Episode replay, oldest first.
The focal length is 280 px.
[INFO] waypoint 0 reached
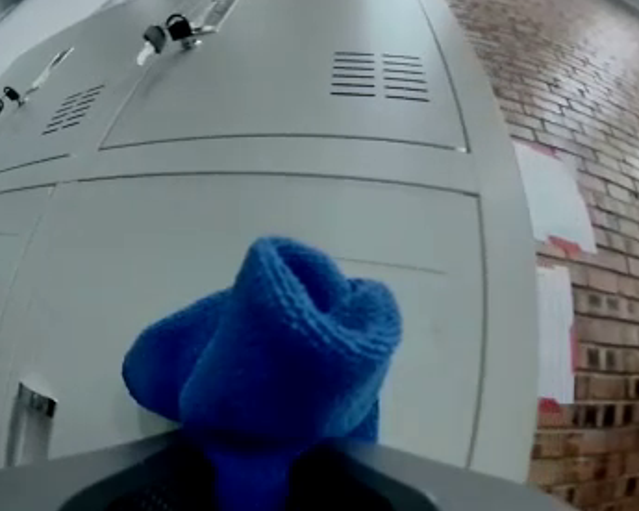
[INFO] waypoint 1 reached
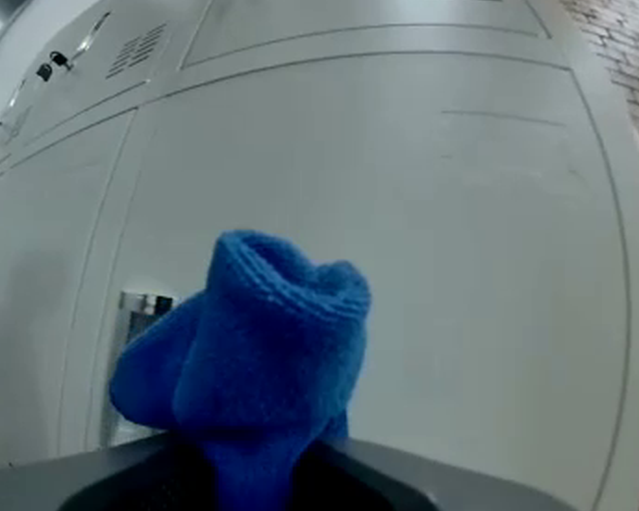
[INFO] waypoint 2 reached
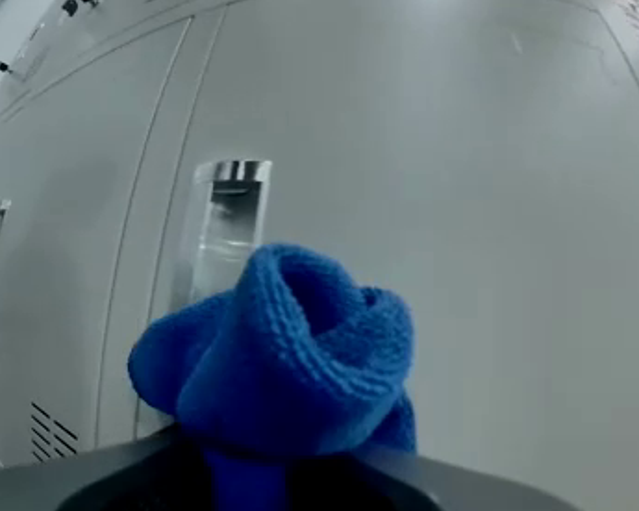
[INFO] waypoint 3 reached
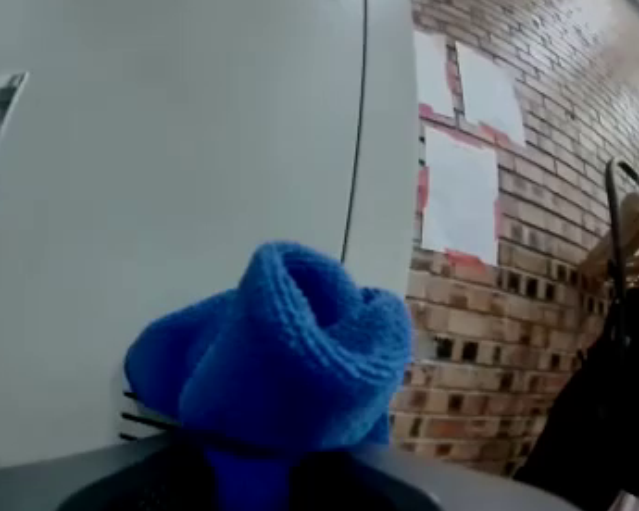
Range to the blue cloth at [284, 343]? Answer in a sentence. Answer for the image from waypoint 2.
From the lens, the blue cloth at [284, 343] is about 5.3 centimetres away.

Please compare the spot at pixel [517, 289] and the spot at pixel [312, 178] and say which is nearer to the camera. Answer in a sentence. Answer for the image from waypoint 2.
Checking the spot at pixel [517, 289] against the spot at pixel [312, 178], the one with less depth is the spot at pixel [517, 289].

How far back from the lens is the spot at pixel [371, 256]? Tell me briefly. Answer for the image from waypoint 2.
The depth of the spot at pixel [371, 256] is 11.0 centimetres.

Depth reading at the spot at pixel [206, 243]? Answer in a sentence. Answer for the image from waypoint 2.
Measured from the camera, the spot at pixel [206, 243] is 12.3 centimetres away.

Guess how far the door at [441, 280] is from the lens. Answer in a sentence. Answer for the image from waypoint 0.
The distance between the lens and the door at [441, 280] is 12.7 centimetres.

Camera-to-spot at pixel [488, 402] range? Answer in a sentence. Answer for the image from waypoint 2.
The depth at the spot at pixel [488, 402] is 9.0 centimetres.

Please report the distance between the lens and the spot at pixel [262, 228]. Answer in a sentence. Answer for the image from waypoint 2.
The camera's distance to the spot at pixel [262, 228] comes out to 12.0 centimetres.

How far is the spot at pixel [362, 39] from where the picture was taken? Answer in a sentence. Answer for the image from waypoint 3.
The depth at the spot at pixel [362, 39] is 14.5 centimetres.

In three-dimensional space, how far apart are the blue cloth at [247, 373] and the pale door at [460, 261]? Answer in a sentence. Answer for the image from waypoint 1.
Measured point to point, the blue cloth at [247, 373] and the pale door at [460, 261] are 9.0 centimetres apart.

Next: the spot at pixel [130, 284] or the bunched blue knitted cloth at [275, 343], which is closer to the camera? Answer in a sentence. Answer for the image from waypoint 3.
Between the spot at pixel [130, 284] and the bunched blue knitted cloth at [275, 343], the lens is nearest to the bunched blue knitted cloth at [275, 343].

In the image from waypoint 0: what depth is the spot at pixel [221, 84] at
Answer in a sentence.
The depth at the spot at pixel [221, 84] is 19.4 centimetres.

